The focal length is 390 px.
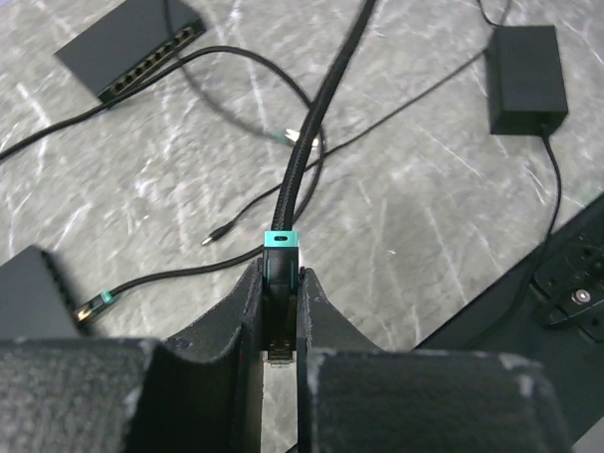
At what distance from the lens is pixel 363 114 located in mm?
407

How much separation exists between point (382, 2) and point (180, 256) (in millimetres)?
376

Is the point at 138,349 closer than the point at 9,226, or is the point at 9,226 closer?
the point at 138,349

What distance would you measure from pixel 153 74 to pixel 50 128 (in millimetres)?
136

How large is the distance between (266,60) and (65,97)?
252mm

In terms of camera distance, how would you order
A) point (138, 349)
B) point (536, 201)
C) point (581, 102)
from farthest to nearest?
1. point (581, 102)
2. point (536, 201)
3. point (138, 349)

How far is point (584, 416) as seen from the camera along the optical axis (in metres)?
0.283

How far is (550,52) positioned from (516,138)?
0.276 ft

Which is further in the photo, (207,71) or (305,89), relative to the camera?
(207,71)

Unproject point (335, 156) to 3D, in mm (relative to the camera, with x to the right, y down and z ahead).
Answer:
(34, -70, 393)

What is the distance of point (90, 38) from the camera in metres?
0.469

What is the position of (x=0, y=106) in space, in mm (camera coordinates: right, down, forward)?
(-376, -150, 482)

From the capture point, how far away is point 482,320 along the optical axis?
1.043 ft

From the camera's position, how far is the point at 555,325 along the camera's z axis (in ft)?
1.000

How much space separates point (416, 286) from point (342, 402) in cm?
32.1

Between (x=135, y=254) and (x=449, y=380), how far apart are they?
1.282 feet

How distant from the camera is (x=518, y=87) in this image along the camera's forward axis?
1.161ft

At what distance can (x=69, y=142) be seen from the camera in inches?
17.51

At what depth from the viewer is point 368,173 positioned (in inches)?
15.00

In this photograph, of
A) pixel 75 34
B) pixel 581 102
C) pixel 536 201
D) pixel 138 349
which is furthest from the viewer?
pixel 75 34

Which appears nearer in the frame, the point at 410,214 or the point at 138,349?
the point at 138,349

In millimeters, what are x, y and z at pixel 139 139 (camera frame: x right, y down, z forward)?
(-181, -97, 433)

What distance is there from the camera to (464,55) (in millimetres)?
420
